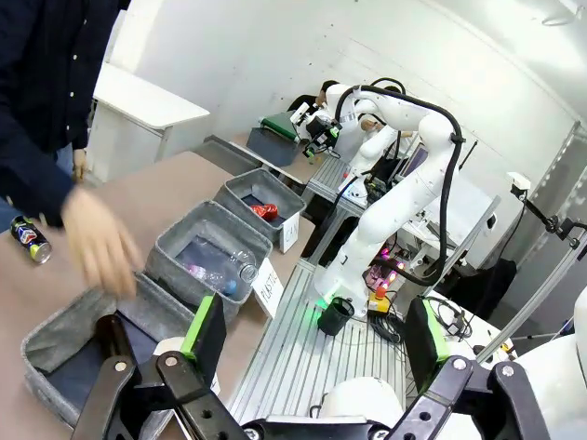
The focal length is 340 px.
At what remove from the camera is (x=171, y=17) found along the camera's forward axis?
1941mm

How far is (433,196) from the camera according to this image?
945 millimetres

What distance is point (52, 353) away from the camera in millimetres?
393

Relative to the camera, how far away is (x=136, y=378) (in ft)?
0.293

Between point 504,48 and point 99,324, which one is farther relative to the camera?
point 504,48

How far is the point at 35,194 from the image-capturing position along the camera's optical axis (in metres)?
0.395

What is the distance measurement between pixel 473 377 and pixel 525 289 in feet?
12.617

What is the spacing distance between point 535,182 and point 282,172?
3393 millimetres

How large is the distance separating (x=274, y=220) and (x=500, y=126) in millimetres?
3461

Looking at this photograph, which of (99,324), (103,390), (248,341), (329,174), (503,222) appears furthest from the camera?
(503,222)

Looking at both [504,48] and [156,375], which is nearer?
[156,375]

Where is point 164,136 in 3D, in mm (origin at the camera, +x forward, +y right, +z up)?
(1591, -654, 425)

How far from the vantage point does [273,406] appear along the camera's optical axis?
2.377ft

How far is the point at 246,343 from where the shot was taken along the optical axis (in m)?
0.692

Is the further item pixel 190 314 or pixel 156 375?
pixel 190 314

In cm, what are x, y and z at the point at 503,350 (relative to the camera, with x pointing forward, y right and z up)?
(119.5, 91.8, -56.5)

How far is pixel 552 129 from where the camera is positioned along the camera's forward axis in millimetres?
3166

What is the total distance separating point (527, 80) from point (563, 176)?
1.219 metres

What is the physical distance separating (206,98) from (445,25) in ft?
8.955

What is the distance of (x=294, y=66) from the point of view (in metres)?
3.533

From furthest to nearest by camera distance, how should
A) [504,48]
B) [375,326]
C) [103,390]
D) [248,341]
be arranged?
[504,48], [375,326], [248,341], [103,390]

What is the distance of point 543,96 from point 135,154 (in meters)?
4.333

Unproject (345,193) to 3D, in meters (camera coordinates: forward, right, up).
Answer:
(2.138, 0.333, 0.167)
